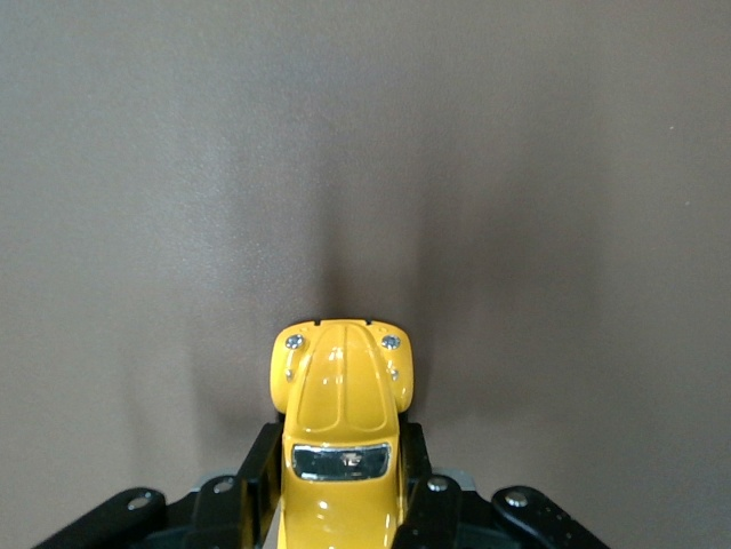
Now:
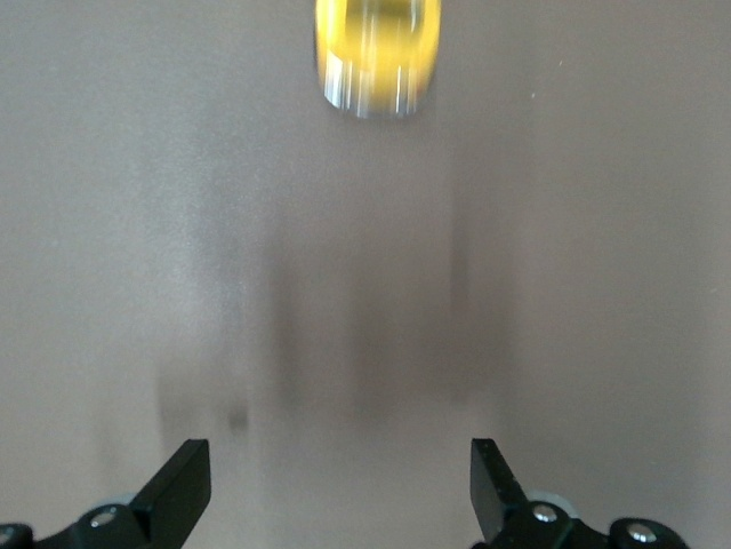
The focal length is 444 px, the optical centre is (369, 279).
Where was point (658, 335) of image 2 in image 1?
out of view
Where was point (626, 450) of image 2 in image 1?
out of view
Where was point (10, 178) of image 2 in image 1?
out of view
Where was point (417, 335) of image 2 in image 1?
out of view
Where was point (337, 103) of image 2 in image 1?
out of view
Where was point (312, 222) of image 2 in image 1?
out of view
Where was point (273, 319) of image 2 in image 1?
out of view
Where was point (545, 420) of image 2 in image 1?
out of view
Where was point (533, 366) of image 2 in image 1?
out of view
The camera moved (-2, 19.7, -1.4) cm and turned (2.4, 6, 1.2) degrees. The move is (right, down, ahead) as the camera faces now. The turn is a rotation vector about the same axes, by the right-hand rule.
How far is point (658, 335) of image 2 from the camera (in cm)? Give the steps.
Match in image 1: out of view, so can't triangulate
Depth ≈ 20.8 cm
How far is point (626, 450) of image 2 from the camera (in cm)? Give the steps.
Match in image 1: out of view, so can't triangulate
Depth ≈ 21.1 cm
